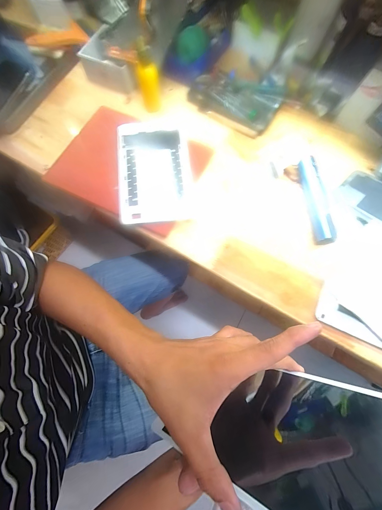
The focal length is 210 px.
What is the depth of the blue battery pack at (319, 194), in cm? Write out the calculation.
Edges: (305, 156), (327, 244)
Real span ≈ 14.7 cm
Span in pixels = √((327 - 305)² + (244 - 156)²) = 91 px
Depth = focal length · real span / span in pixels = 210 · 14.7 / 91 = 33.9 cm
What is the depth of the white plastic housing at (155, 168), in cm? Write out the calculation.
Edges: (151, 123), (151, 224)
Real span ≈ 17.5 cm
Span in pixels = 224 - 123 = 101 px
Depth = focal length · real span / span in pixels = 210 · 17.5 / 101 = 36.4 cm
